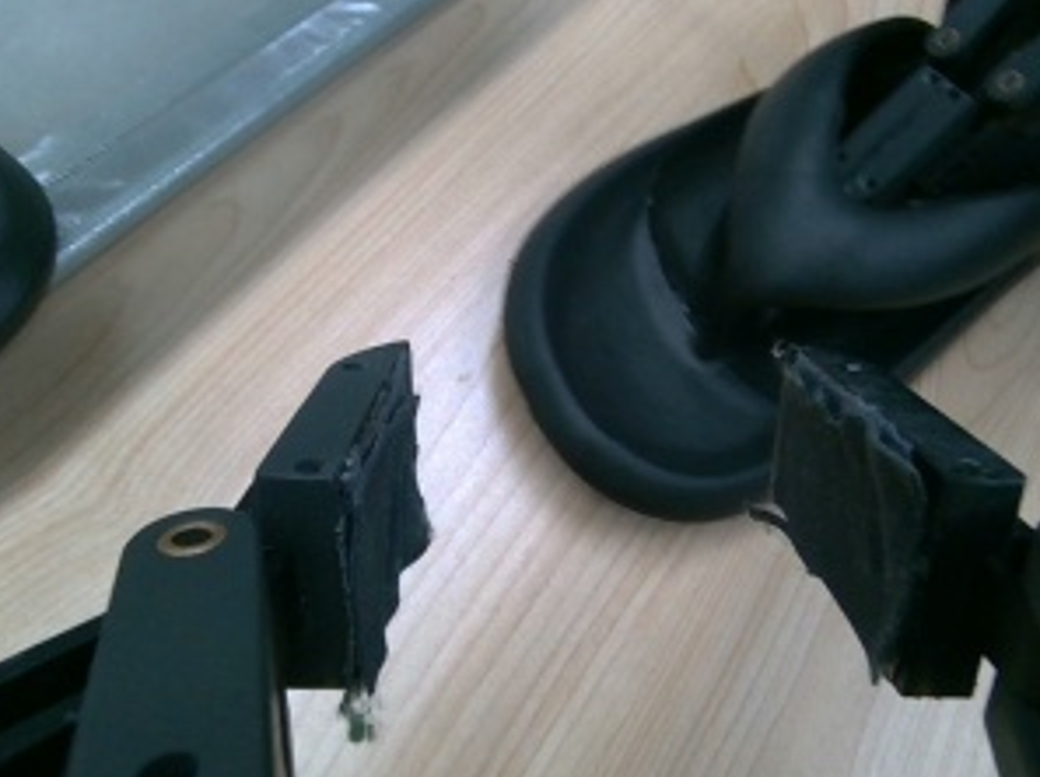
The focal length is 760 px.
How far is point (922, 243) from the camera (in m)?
0.192
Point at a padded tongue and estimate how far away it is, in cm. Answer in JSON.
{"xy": [709, 257], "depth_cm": 22.8}
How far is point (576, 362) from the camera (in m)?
0.211
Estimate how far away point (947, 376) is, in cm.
24.6
